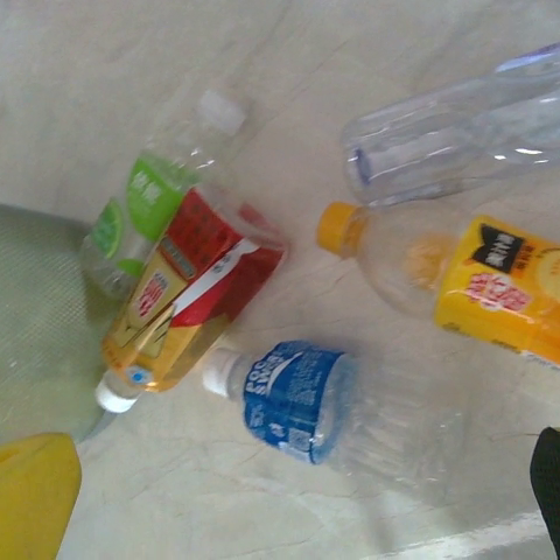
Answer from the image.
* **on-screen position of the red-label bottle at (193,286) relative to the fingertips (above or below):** above
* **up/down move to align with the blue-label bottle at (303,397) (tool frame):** down: 9 centimetres
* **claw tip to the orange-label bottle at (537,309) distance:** 15 centimetres
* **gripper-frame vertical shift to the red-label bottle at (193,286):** down: 5 centimetres
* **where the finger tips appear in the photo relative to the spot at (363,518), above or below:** above
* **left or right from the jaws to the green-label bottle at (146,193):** left
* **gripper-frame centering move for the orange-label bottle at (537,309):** right: 10 centimetres, then down: 3 centimetres
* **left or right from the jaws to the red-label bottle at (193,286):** left
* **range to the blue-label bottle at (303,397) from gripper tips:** 16 centimetres
